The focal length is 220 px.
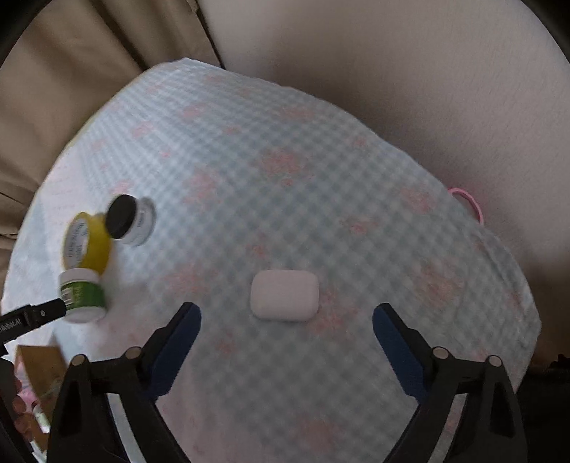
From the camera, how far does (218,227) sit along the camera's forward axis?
0.681 ft

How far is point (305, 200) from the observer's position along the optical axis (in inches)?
8.09

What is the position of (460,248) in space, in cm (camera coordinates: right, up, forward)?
(17.4, -1.4, 16.8)

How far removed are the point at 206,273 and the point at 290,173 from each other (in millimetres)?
126

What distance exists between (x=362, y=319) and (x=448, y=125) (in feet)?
1.022

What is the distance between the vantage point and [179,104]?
0.291 meters

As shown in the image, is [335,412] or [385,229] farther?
[385,229]

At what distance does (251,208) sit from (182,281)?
0.322 feet

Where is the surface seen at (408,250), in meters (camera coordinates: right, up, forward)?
(0.111, -0.016, 0.177)

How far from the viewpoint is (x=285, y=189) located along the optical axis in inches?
8.34

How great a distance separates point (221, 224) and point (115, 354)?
8.25 inches

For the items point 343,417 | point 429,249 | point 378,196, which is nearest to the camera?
point 343,417

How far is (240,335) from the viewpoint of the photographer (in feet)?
0.561

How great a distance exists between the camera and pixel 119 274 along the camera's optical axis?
0.682 feet

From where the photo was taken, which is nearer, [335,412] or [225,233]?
[335,412]

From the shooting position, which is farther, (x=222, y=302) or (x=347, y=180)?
(x=347, y=180)

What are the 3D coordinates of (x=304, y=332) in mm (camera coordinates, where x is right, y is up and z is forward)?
(16, -81, 165)

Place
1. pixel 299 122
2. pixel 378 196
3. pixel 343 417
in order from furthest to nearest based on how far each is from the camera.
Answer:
pixel 299 122 → pixel 378 196 → pixel 343 417

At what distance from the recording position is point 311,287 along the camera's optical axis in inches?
6.76

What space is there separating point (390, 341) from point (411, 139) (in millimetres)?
368

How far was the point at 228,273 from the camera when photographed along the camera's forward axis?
0.191m

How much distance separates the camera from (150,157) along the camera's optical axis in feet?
0.841

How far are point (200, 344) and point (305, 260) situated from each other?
0.122m
